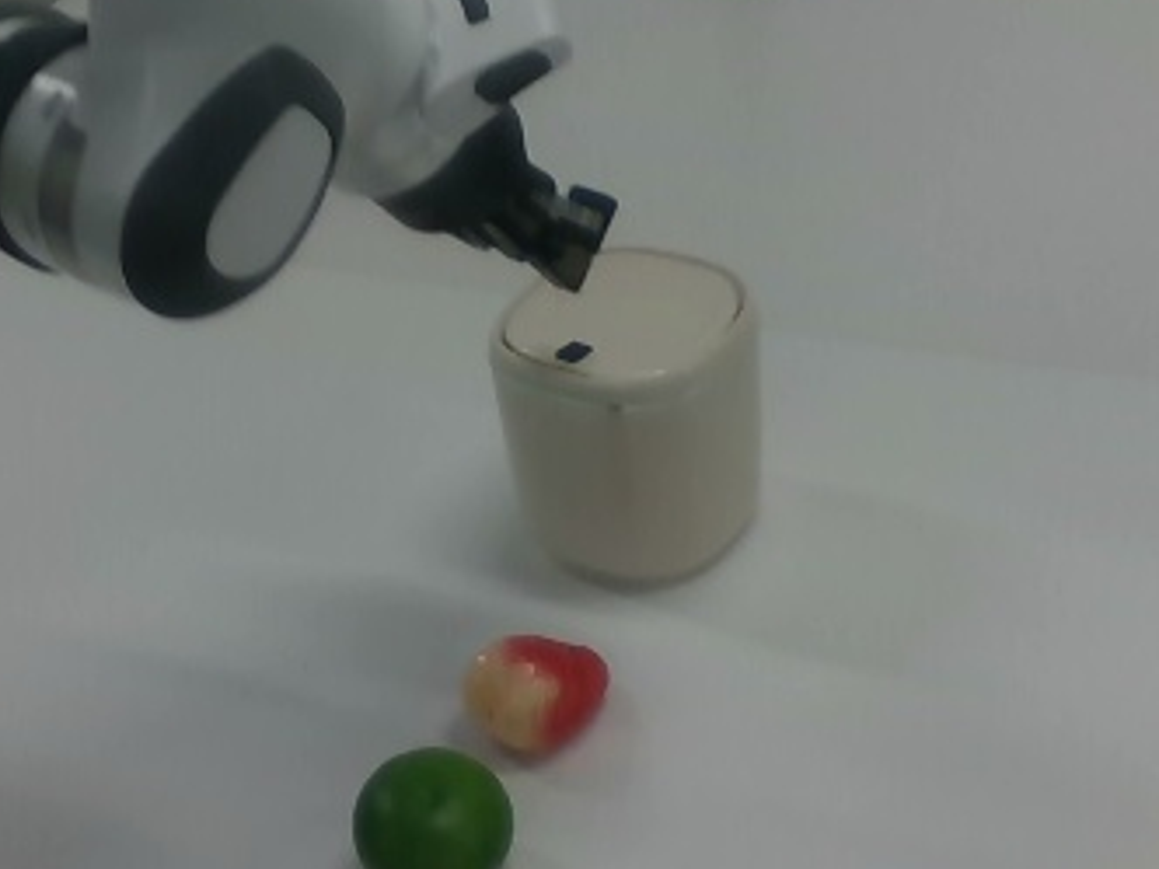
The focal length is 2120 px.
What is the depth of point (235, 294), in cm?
81.0
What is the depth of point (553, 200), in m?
0.956
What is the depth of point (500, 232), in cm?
96.8
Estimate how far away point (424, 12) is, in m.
0.862
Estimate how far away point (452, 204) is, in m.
0.922
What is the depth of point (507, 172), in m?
0.930
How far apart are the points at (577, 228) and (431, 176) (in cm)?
8.9
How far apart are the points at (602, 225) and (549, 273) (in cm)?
8.6
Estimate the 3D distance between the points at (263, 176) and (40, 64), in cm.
10.5
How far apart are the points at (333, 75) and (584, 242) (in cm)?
17.9
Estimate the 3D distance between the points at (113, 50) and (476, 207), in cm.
21.0
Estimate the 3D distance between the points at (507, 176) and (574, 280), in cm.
13.1
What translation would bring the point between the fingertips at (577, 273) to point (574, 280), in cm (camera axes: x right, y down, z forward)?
-0.3, 0.4, -1.3
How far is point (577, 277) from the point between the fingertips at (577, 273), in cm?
2.1
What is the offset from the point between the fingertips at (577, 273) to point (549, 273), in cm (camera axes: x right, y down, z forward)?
-1.5, 0.1, -2.3
